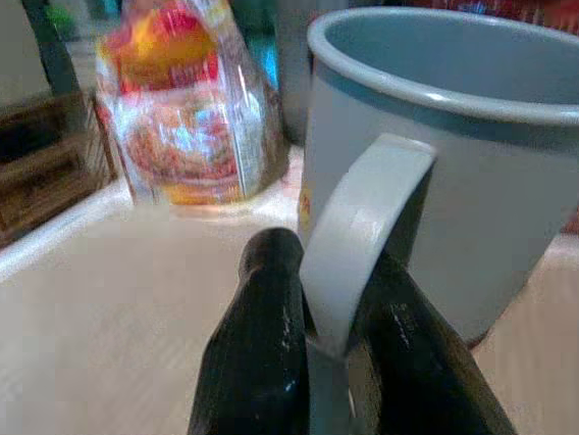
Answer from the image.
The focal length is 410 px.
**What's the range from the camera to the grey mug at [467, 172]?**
roughly 3.7 inches

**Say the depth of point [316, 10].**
roughly 12.3 inches

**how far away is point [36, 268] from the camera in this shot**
roughly 8.8 inches

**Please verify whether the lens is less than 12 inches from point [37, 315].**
yes

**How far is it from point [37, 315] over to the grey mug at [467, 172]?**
roughly 7.5 inches

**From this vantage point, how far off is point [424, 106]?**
roughly 3.4 inches

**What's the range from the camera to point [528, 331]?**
roughly 6.7 inches

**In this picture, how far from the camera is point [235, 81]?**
roughly 10.5 inches

